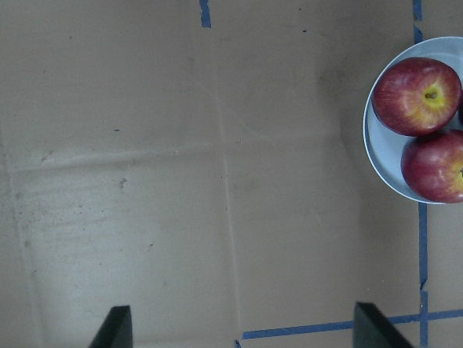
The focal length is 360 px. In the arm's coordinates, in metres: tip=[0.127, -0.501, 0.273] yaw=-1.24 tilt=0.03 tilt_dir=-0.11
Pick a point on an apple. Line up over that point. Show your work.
Apple: at (417, 95)
Going straight down, the gripper lands at: (222, 213)
Error right in the picture ≈ 0.186 m
Error up in the picture ≈ 0.124 m
Picture right, in the arm's axes = (cos(yaw), sin(yaw)) = (cos(-1.24), sin(-1.24)) = (0.325, -0.946)
Picture up, in the arm's axes = (-sin(yaw), cos(yaw)) = (0.946, 0.325)
Move = error right · picture right + error up · picture up = 0.186 · (0.325, -0.946) + 0.124 · (0.946, 0.325) = (0.178, -0.136) m
New position = tip + move = (0.127, -0.501) + (0.178, -0.136) = (0.305, -0.637) m
Distance to move = √(0.178² + (-0.136)²) = 0.224 m
Lined up already (within 0.02 m)? 0.224 ≥ 0.02, so no
